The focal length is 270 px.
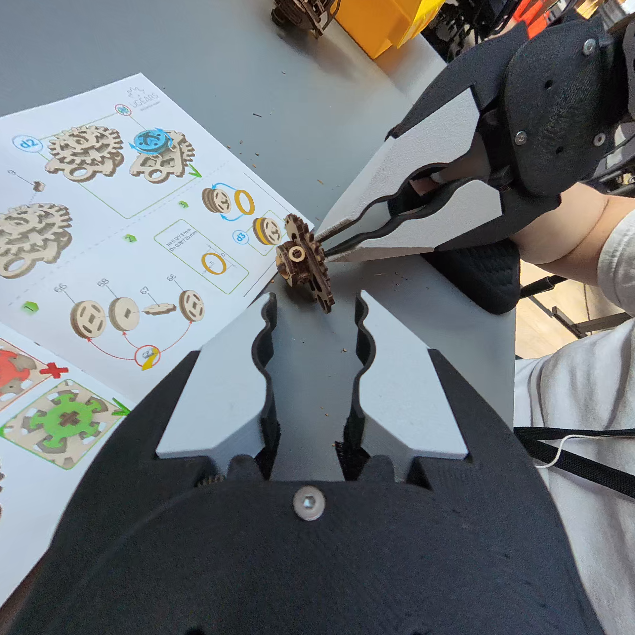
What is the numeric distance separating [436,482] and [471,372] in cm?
20.9

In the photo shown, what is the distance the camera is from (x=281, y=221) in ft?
0.609

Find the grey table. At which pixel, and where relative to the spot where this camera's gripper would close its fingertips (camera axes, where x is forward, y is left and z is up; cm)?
(240, 68), offset (6.2, 6.1, 18.6)

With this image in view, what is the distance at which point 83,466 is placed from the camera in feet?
0.308

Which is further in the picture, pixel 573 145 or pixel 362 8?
pixel 362 8

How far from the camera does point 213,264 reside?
0.497 feet

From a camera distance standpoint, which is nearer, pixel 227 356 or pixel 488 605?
pixel 488 605

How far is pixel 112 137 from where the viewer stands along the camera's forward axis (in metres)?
0.148

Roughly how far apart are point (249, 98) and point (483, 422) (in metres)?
0.262

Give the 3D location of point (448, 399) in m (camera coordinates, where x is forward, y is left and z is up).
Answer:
(0.075, -0.037, -0.023)

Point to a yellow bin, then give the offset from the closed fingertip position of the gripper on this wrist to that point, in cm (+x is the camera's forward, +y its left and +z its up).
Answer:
(377, 23), offset (14.9, -6.9, 31.8)

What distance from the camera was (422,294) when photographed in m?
0.236

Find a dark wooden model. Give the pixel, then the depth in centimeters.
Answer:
(305,13), 24.6 centimeters

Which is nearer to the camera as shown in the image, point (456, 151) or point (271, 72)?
point (456, 151)

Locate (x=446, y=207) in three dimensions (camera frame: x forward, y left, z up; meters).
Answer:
(0.145, -0.071, 0.060)

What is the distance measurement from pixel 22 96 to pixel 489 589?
0.812 feet

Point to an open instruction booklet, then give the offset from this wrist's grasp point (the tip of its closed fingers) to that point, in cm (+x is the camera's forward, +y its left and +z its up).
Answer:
(120, 240), offset (-2.1, 9.7, 2.3)

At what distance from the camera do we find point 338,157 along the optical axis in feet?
0.784

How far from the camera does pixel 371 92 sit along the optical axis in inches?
11.98

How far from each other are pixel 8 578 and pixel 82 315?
86mm

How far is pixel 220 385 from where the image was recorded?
8.0 cm
